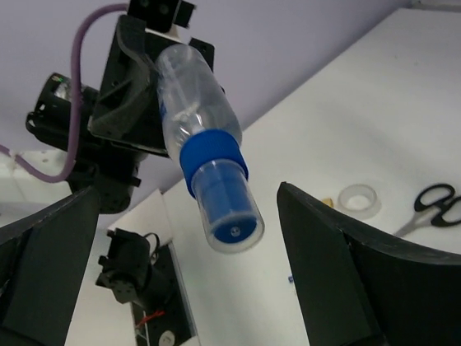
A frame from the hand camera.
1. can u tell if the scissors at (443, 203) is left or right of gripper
Right.
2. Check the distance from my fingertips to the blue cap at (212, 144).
4 centimeters.
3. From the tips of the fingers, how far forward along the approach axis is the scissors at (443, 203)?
12 centimeters.
